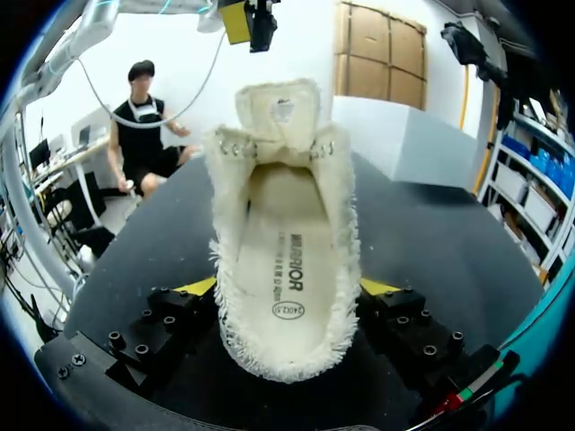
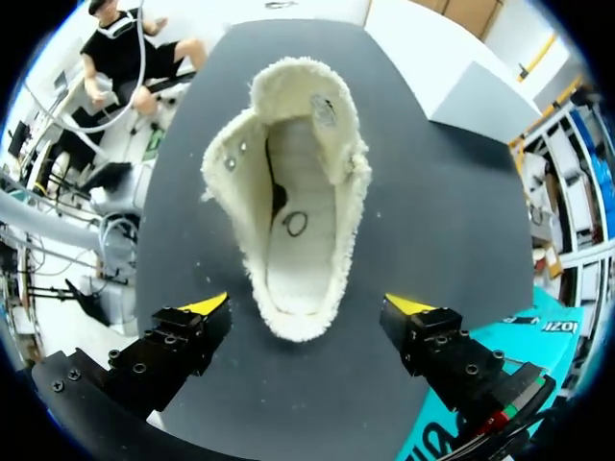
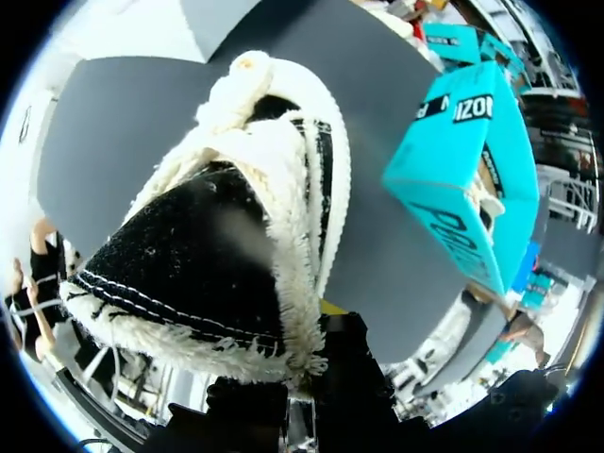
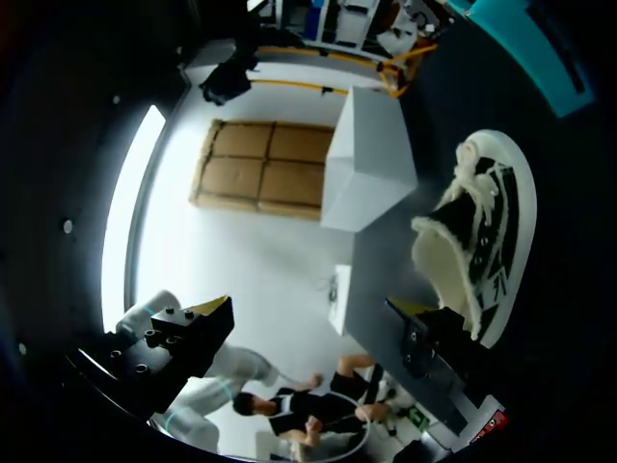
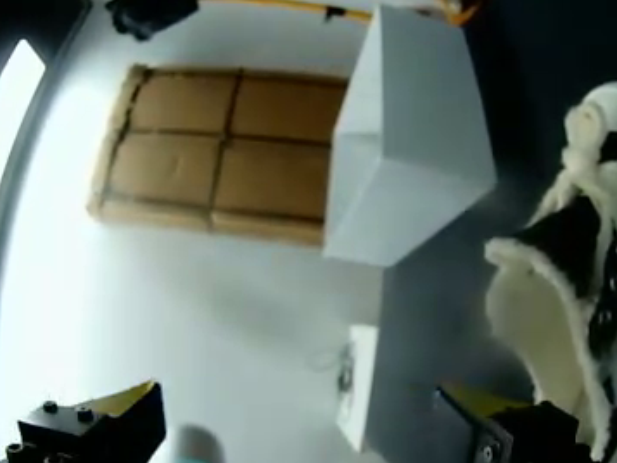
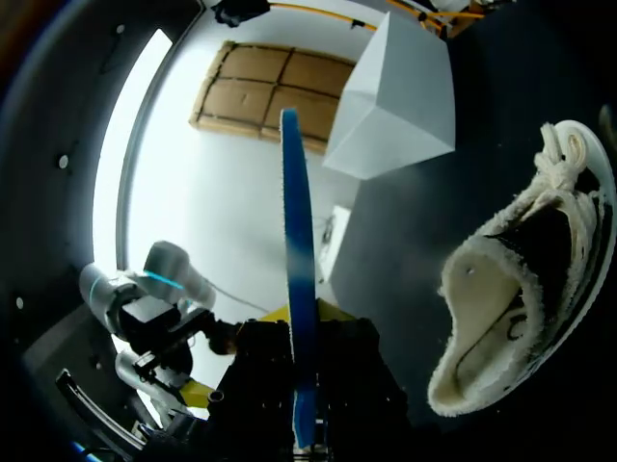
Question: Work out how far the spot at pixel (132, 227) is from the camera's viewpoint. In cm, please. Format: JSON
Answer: {"estimate_cm": 146.8}

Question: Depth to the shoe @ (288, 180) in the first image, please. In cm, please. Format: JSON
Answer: {"estimate_cm": 17.8}

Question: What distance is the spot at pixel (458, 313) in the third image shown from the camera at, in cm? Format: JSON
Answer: {"estimate_cm": 157.1}

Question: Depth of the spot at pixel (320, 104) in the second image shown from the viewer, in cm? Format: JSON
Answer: {"estimate_cm": 11.4}

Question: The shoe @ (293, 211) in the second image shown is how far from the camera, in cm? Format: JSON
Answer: {"estimate_cm": 19.1}

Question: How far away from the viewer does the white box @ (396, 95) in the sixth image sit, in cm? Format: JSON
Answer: {"estimate_cm": 21.2}

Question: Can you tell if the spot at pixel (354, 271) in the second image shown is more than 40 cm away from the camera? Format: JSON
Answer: {"estimate": false}

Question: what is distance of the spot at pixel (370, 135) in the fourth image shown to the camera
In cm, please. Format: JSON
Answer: {"estimate_cm": 38.7}

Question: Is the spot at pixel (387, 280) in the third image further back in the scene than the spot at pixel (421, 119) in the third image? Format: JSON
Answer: {"estimate": true}

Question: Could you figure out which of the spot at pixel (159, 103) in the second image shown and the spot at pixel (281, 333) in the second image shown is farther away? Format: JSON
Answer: {"estimate": "spot at pixel (159, 103) in the second image shown"}

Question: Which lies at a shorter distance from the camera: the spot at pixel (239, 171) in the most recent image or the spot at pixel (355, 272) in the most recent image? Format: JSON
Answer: {"estimate": "spot at pixel (355, 272) in the most recent image"}

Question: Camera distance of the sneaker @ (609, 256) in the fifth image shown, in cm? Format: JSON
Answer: {"estimate_cm": 12.4}

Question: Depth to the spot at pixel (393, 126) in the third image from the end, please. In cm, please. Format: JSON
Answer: {"estimate_cm": 40.9}

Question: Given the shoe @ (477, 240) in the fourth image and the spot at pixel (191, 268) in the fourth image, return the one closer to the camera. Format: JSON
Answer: {"estimate": "shoe @ (477, 240) in the fourth image"}

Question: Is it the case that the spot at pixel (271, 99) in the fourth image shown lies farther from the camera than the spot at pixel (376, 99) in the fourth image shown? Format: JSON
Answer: {"estimate": true}

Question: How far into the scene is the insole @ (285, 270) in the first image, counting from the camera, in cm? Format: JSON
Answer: {"estimate_cm": 11.6}

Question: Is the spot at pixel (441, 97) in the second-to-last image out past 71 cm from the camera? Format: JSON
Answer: {"estimate": false}

